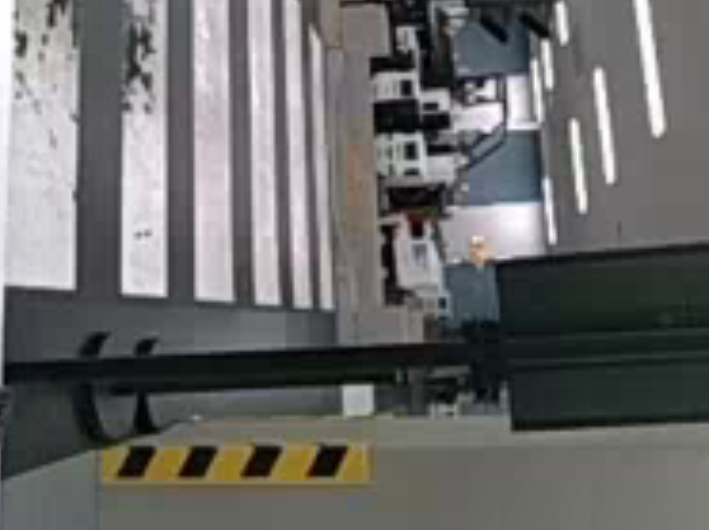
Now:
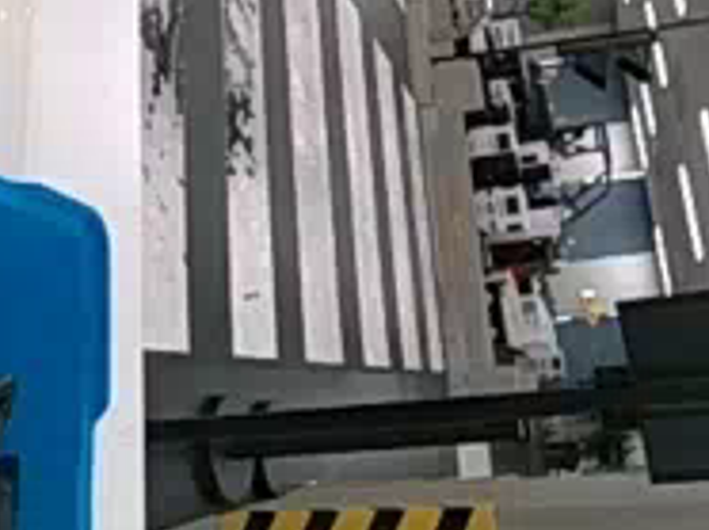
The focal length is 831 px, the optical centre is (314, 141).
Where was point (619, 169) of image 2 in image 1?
[515, 120]
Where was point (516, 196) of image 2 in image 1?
[415, 142]
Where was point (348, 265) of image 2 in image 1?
[244, 204]
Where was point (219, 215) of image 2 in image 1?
[112, 153]
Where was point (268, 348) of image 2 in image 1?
[158, 287]
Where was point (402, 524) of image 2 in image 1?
[279, 461]
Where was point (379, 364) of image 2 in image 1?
[269, 302]
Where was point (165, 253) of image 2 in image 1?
[54, 191]
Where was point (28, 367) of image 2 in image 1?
out of view
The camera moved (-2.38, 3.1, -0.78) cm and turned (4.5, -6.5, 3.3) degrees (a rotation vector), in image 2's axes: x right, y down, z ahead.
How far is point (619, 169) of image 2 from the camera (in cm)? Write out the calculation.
Same point in image 1: (515, 120)
Lens distortion: small
With the camera's turn undone = (515, 120) rotated by (-4.5, 6.5, -3.3) degrees = (618, 171)
Disparity in y = 171 − 169 = 2 px, too small to triangulate
Depth by eye ≈ 773.3 cm
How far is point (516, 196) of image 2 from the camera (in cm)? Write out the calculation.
Same point in image 1: (415, 142)
Lens distortion: small
With the camera's turn undone = (415, 142) rotated by (-4.5, 6.5, -3.3) degrees = (515, 199)
Disparity in y = 199 − 196 = 3 px, too small to triangulate
Depth by eye ≈ 798.0 cm
